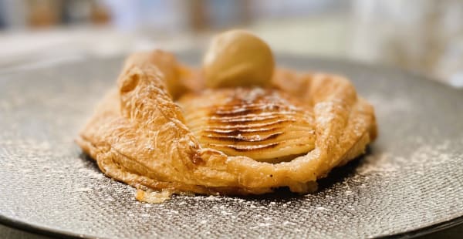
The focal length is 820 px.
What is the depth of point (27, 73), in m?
0.488
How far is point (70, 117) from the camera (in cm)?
43.7
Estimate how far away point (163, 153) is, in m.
0.348
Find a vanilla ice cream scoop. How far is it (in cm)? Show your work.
Pixel: (238, 61)
Edge pixels: (203, 62), (272, 59)
Span in pixels = √((272 - 203)² + (62 - 59)²) = 69 px
Actual span ≈ 3.5 cm
Depth = focal length · actual span / span in pixels = 820 · 3.5 / 69 = 41.6 cm
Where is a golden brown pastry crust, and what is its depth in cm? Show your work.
Pixel: (190, 166)
Edge pixels: (81, 132), (375, 134)
Span in pixels = √((375 - 81)² + (134 - 132)²) = 294 px
Actual span ≈ 13.0 cm
Depth = focal length · actual span / span in pixels = 820 · 13.0 / 294 = 36.3 cm
